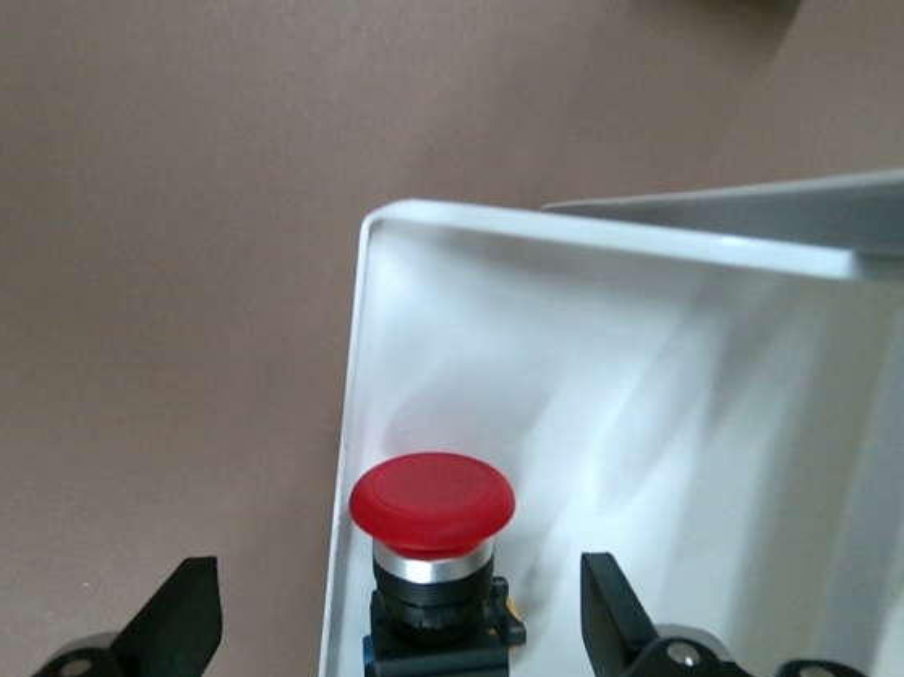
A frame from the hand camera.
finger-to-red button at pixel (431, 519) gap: 3.5 centimetres
